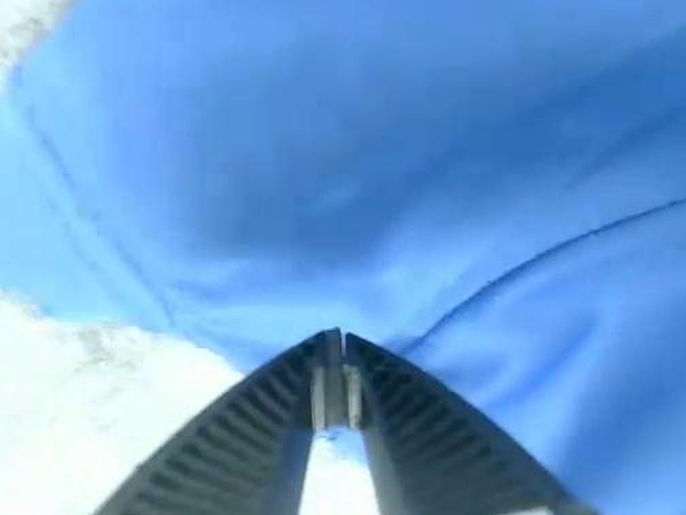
Input: camera to the spot at [22, 425] distance pls
A: 37 cm
B: 18 cm
Output: B
Input: What's the straight distance from the spot at [573, 394] over to the spot at [446, 283]? Answer in centimetres.
Output: 4 cm
Input: Is it more than 20 cm from the camera to the spot at [446, 283]?
A: No
B: Yes
Output: A
Input: Range to the spot at [545, 323]?
A: 14 cm
B: 26 cm
Output: A
Input: what is distance of the spot at [589, 164] to the camera
A: 6 cm
B: 13 cm
C: 25 cm
Output: B
Input: I need to know if the spot at [573, 394] is closer than 6 cm to the camera.
A: Yes
B: No
Output: B
Input: Please report the distance between the lens and the spot at [368, 126].
A: 7 cm
B: 50 cm
C: 25 cm
D: 13 cm
Output: D
